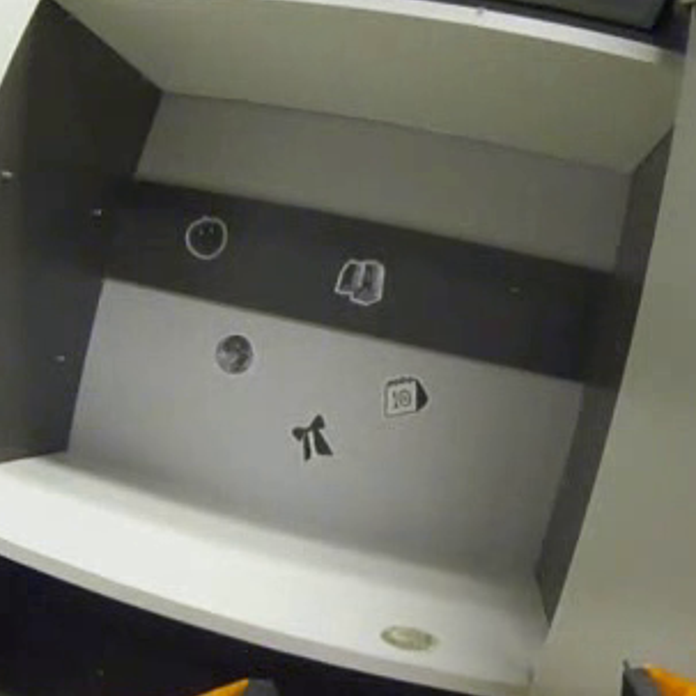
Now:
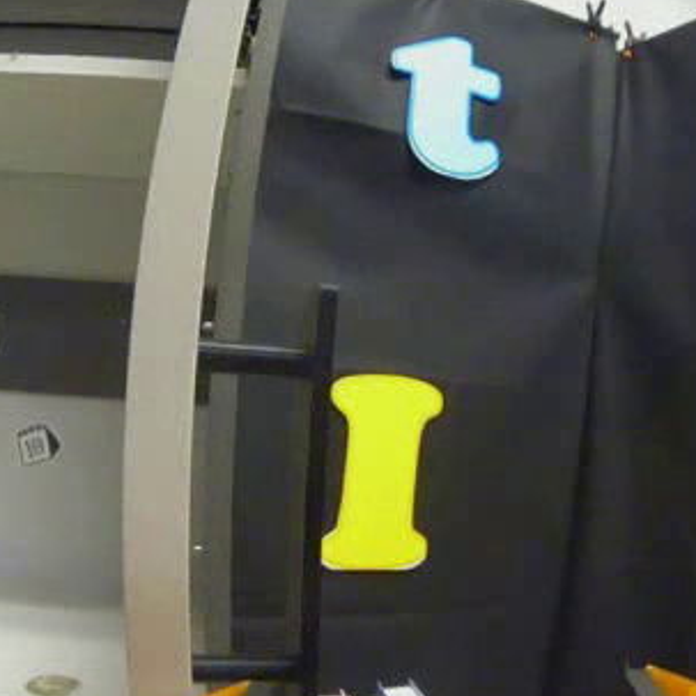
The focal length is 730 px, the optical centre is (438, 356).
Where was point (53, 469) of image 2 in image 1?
[419, 423]
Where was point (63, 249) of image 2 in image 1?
[458, 209]
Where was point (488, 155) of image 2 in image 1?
out of view
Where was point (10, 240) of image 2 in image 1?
[416, 194]
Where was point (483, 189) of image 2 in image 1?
out of view
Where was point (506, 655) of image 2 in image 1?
out of view
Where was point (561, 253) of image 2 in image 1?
out of view
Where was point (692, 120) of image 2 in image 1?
out of view
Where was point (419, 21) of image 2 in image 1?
out of view
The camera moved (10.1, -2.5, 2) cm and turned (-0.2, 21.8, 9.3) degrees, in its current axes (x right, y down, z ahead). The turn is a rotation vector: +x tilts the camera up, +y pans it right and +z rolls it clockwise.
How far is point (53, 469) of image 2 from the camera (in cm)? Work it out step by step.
Match in image 1: (419, 423)
Lens distortion: too large to triangulate
Estimated depth: about 58.2 cm
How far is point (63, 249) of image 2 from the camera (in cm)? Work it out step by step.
Match in image 1: (458, 209)
Lens distortion: too large to triangulate
Estimated depth: about 59.1 cm
